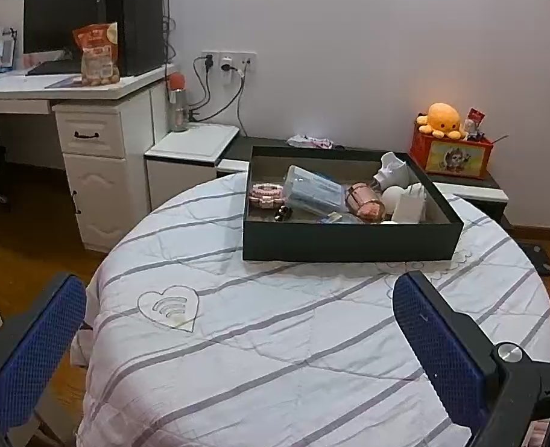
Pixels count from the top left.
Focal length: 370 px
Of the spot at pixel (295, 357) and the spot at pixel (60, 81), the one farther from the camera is the spot at pixel (60, 81).
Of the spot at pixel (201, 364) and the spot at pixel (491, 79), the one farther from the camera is the spot at pixel (491, 79).
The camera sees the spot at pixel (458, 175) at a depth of 4.7 feet.
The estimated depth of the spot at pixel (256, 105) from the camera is 5.3 feet.
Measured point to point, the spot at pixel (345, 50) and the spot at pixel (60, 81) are 4.0 feet apart.
